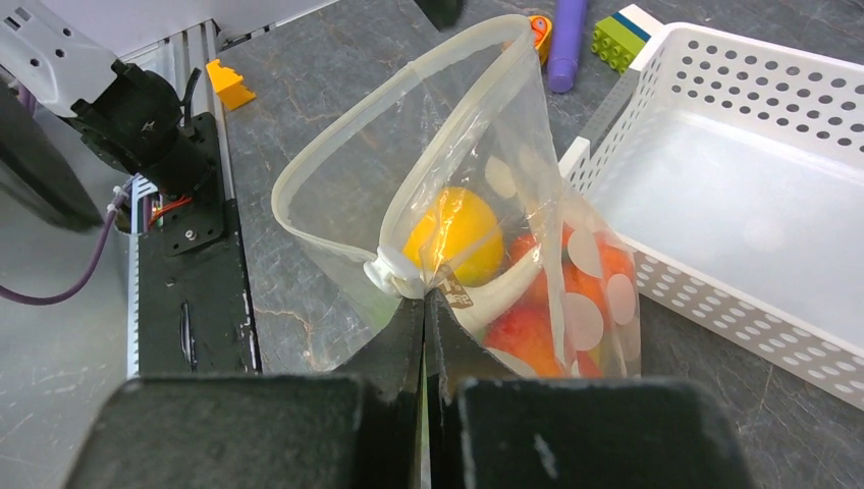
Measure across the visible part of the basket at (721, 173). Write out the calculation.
Actual span ≈ 21.5 cm
Edge pixels: (693, 320), (830, 58)
Span in pixels = √((830 − 693)² + (320 − 58)²) = 296 px
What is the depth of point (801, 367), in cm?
28.8
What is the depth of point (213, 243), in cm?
46.2
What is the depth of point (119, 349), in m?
0.427
